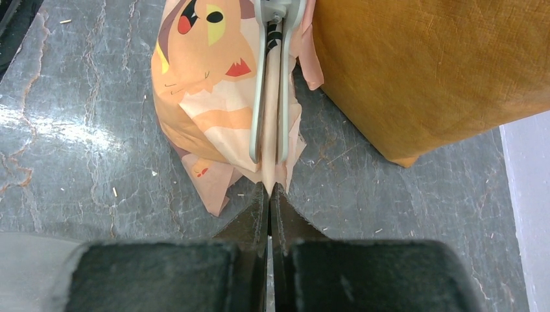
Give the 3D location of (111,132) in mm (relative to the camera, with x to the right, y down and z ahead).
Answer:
(-140, -21, 239)

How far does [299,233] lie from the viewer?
3.27 inches

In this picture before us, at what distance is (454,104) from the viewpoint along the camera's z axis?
191mm

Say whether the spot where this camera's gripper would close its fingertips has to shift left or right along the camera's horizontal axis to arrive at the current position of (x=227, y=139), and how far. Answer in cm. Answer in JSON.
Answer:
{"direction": "left", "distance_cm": 2.4}

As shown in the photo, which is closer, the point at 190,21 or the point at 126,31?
the point at 190,21

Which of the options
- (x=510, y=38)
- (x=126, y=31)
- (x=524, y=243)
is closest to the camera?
(x=510, y=38)

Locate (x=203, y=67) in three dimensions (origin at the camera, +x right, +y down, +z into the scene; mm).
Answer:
(-45, -57, 181)

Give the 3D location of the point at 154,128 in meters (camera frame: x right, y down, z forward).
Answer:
(-0.110, -0.026, 0.255)

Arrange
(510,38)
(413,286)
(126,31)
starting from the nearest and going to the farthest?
(413,286) < (510,38) < (126,31)

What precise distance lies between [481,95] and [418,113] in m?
0.05

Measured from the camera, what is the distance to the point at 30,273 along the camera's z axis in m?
0.19

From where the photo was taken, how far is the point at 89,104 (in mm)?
237

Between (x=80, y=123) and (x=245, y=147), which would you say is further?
(x=80, y=123)

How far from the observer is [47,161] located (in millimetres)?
214

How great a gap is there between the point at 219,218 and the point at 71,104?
0.16 meters

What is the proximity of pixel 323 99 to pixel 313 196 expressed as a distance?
0.13 meters

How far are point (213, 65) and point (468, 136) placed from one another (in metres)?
0.21

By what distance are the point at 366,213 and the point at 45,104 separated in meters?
0.34

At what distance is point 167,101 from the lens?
18.2 centimetres

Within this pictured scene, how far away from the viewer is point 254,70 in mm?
163

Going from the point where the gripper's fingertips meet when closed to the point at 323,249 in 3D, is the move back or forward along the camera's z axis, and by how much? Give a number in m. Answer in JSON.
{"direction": "back", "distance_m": 0.115}

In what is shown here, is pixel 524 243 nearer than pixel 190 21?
No

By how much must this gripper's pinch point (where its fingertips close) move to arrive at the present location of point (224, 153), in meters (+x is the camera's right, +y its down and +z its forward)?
(-0.027, -0.019, 0.012)

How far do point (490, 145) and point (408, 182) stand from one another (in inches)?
9.72

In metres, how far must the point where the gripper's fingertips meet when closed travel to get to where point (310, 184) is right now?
0.17

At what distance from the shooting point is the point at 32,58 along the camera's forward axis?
0.23 meters

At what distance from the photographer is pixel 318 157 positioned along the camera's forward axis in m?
0.33
